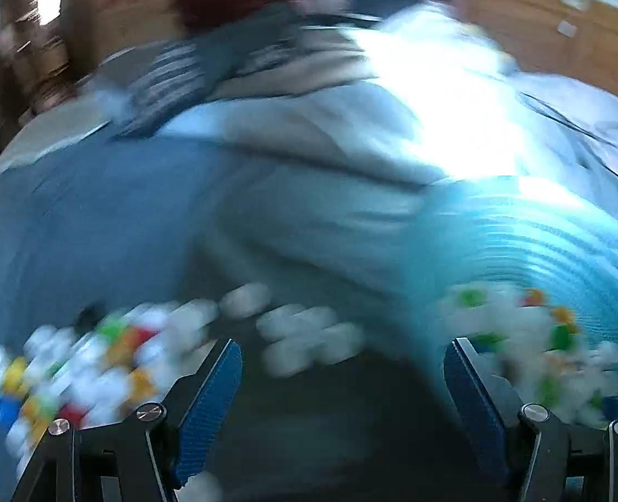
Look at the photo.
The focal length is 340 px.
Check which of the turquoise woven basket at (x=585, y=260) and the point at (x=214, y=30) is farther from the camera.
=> the point at (x=214, y=30)
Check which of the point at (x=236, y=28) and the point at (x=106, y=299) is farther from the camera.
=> the point at (x=236, y=28)
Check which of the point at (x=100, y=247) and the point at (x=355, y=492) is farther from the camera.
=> the point at (x=100, y=247)
